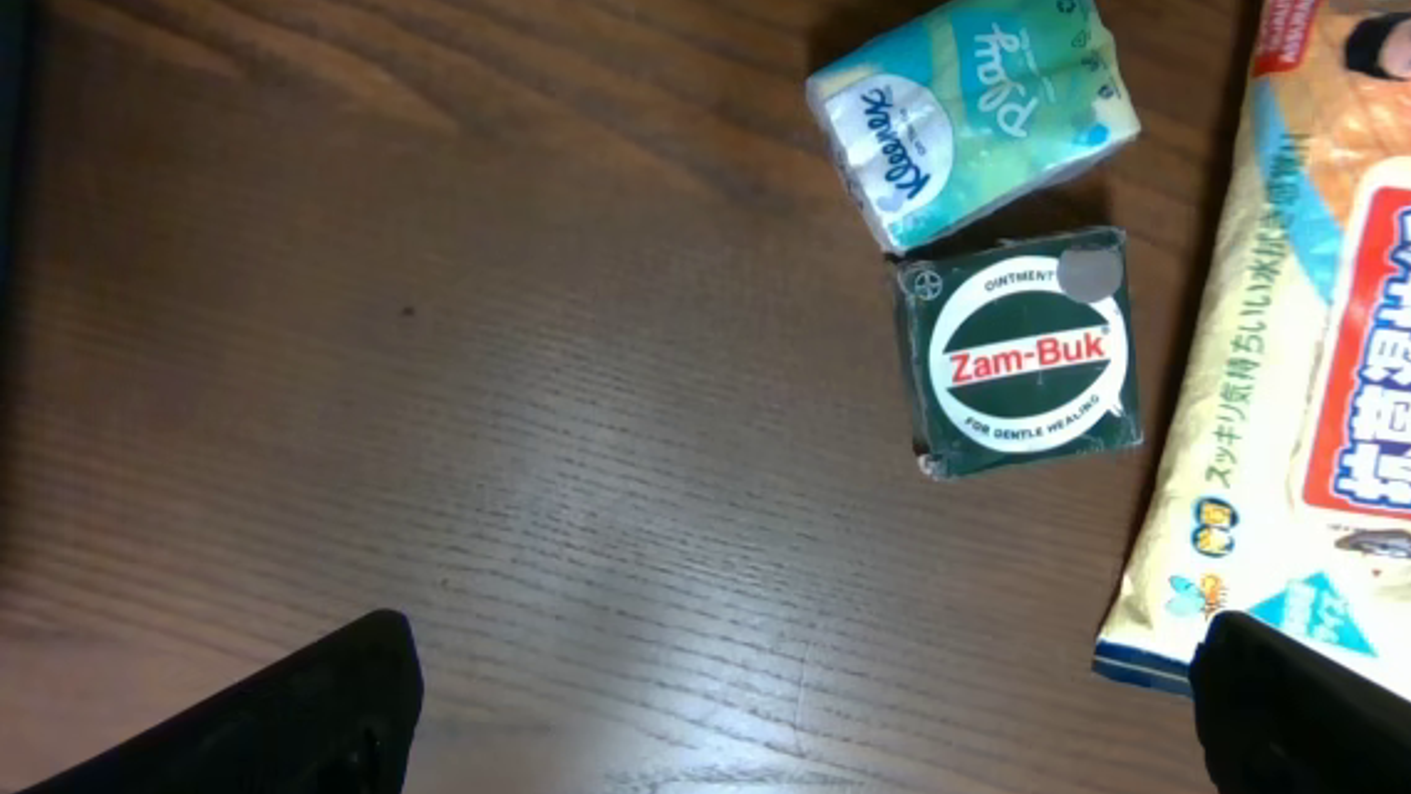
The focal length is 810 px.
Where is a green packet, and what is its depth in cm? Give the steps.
Position in the image: (973, 105)
Opposite edges: (841, 167), (1111, 42)
Size in pixels = sqrt((1111 - 841)**2 + (167 - 42)**2) = 298 px
True size ~ 7.6 cm
Depth = focal length * true size / size in pixels = 810 * 7.6 / 298 = 20.7 cm
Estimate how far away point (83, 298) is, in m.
0.24
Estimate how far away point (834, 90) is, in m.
0.21
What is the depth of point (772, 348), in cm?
24.6
